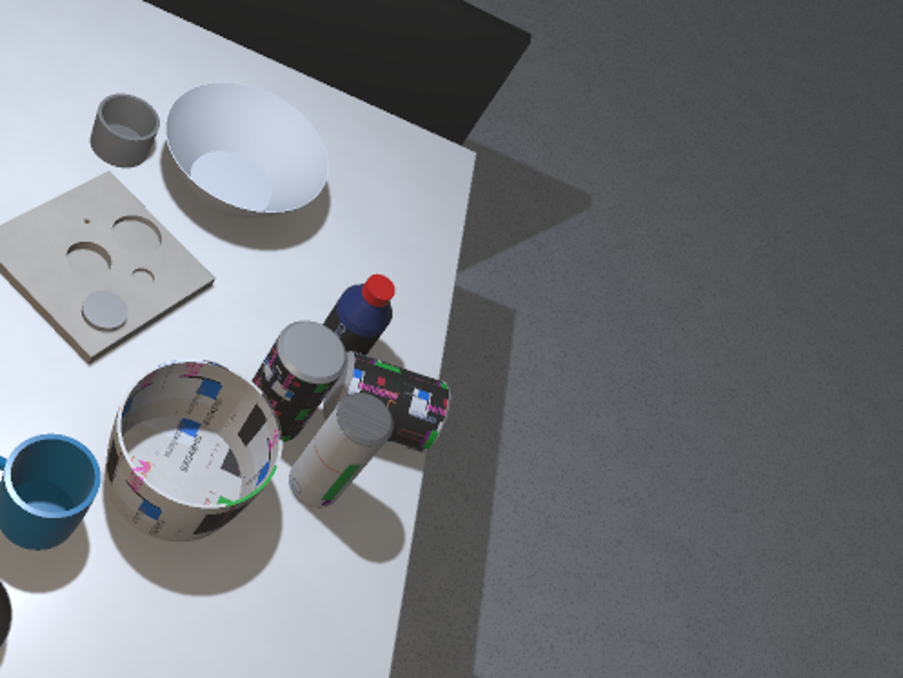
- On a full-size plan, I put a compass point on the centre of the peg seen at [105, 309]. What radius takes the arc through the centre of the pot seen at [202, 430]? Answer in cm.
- about 17.3 centimeters
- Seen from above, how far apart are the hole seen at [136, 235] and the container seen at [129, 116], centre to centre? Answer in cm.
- about 12.9 centimeters
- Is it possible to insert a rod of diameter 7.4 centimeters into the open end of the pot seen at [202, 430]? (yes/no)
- yes
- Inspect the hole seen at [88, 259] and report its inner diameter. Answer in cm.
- about 4.3 centimeters
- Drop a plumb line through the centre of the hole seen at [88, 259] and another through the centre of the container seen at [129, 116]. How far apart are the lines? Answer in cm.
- about 16.9 centimeters
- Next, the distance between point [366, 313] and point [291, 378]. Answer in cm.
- about 13.0 centimeters
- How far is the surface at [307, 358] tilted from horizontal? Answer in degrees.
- about 0°
